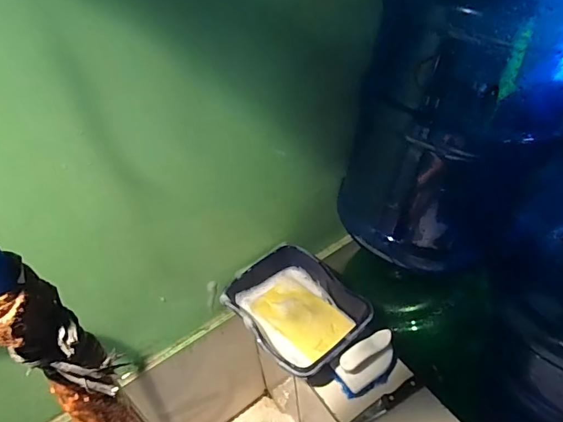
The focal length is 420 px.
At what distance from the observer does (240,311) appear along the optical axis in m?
0.650

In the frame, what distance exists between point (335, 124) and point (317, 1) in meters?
0.180

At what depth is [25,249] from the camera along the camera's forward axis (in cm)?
43.6

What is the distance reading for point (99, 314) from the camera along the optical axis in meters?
0.566

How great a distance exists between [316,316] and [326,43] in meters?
0.409

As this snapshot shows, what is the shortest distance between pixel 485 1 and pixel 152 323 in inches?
24.40

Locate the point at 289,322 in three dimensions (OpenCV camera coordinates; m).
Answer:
(0.012, 0.178, 0.665)

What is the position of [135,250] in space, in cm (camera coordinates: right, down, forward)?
(-19.2, 5.2, 54.8)

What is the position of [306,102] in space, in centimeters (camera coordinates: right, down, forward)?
(3.6, -15.5, 59.6)

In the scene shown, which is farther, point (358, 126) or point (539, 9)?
point (358, 126)

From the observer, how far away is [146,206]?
52.2 cm

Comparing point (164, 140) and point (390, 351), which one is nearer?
point (164, 140)

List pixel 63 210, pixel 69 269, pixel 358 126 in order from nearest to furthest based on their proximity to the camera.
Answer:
pixel 63 210
pixel 69 269
pixel 358 126

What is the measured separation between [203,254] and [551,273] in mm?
479

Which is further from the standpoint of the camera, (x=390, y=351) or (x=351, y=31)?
(x=390, y=351)

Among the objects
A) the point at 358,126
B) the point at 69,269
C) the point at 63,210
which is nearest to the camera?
the point at 63,210

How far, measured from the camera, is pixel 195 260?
635 mm

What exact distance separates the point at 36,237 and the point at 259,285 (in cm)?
37.1

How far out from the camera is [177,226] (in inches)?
22.29

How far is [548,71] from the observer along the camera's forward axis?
0.474 metres

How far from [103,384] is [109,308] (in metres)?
0.376

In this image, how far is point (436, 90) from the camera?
1.587 feet

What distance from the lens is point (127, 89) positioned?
0.443 meters
